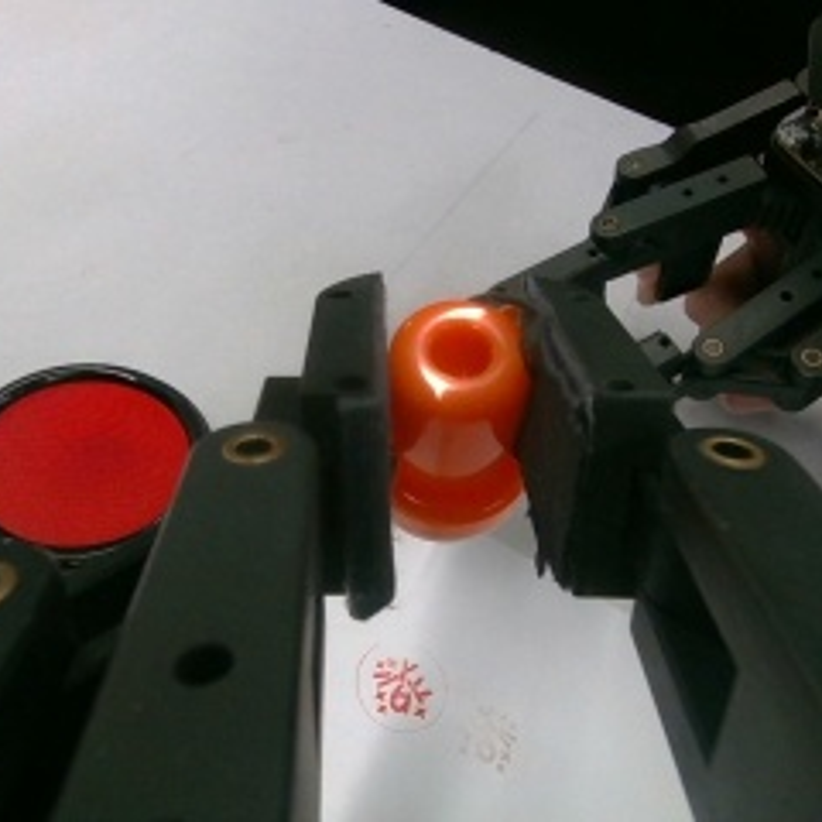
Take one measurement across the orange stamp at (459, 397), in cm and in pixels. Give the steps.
Actual span ≈ 3.3 cm
Edges: (457, 299), (463, 535)
Apparent span = √((463 - 457)² + (535 - 299)²) = 236 px
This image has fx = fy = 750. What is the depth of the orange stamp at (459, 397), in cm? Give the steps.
Distance from the camera = focal length × actual span / apparent span = 750 × 3.3 / 236 = 10.5 cm
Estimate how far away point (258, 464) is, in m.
0.07
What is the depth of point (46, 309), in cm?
24.6
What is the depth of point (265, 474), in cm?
6.9
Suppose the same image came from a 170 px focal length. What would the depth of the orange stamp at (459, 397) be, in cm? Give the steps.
Distance from the camera = focal length × actual span / apparent span = 170 × 3.3 / 236 = 2.4 cm
